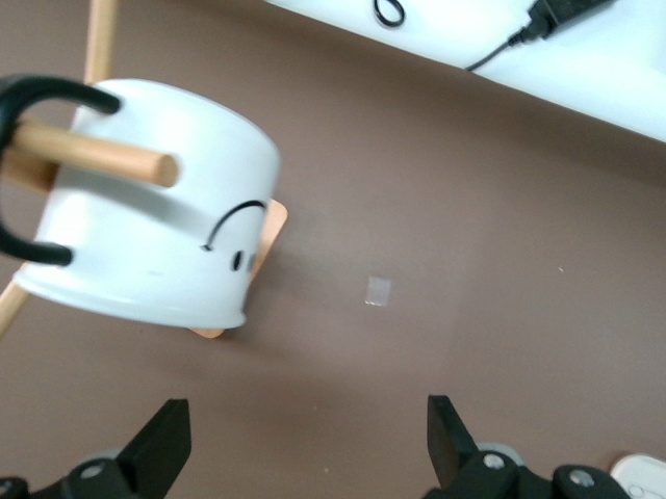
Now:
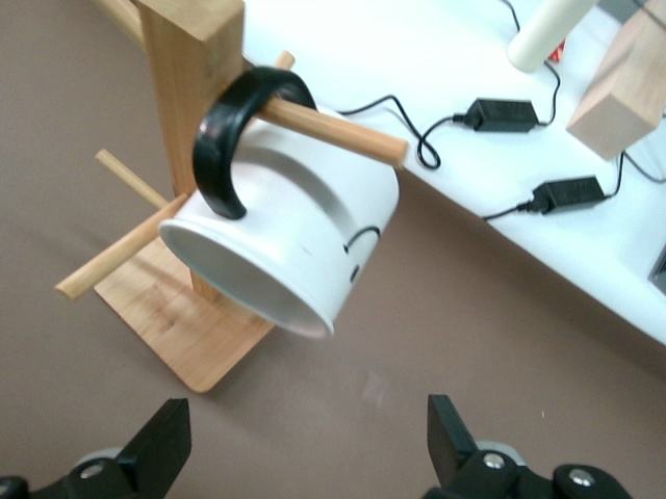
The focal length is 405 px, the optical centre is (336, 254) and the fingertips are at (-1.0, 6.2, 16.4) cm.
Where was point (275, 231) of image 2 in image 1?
[108, 265]
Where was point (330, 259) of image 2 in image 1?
[189, 267]
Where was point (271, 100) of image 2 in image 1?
[19, 127]
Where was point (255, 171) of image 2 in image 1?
[74, 197]
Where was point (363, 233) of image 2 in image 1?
[228, 218]
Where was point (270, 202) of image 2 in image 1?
[93, 234]
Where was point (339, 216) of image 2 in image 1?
[183, 219]
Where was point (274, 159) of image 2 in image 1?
[91, 177]
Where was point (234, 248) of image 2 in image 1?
[71, 299]
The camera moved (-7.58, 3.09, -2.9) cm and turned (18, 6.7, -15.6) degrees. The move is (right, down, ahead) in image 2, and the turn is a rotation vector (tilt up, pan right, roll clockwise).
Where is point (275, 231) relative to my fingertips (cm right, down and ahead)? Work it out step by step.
Match in image 1: (108, 265)
Lens distortion: small
Corrected for the turn = (108, 265) rotated by (-18, -6.7, 15.6) degrees = (19, 324)
Disparity in x = 19 - 275 = -256 px
Pixels from centre = 19 - 336 = -317 px
Depth = (focal length * move right - pixels from centre * move ahead) / disparity = (405 * (-7.58) - (-317) * (-2.9)) / (-256) = (-3069.9 - 919.3) / (-256) = -3989.2 / (-256) = 15.6 cm
Right of the camera = (x - centre x) * depth / focal length = (275 - 336) * 15.6 / 405 = -2.3 cm
Down from the camera = (y - centre y) * depth / focal length = (231 - 254) * 15.6 / 405 = -0.9 cm
Offset = (right, down, depth) - fingertips = (-2.3, -0.9, 15.6) - (-1.0, 6.2, 16.4) = (-1.3, -7.1, -0.8) cm
Between the fingers? no
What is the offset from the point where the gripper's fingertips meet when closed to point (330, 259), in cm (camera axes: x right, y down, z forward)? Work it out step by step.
Match in image 1: (189, 267)
Lens distortion: small
Corrected for the turn = (189, 267) rotated by (-18, -6.7, 15.6) degrees = (108, 350)
Disparity in x = 108 - 330 = -222 px
Pixels from centre = 108 - 336 = -228 px
Depth = (focal length * move right - pixels from centre * move ahead) / disparity = (405 * (-7.58) - (-228) * (-2.9)) / (-222) = (-3069.9 - 661.2) / (-222) = -3731.1 / (-222) = 16.8 cm
Right of the camera = (x - centre x) * depth / focal length = (330 - 336) * 16.8 / 405 = -0.2 cm
Down from the camera = (y - centre y) * depth / focal length = (259 - 254) * 16.8 / 405 = 0.2 cm
Offset = (right, down, depth) - fingertips = (-0.2, 0.2, 16.8) - (-1.0, 6.2, 16.4) = (0.8, -6.0, 0.4) cm
Between the fingers? no
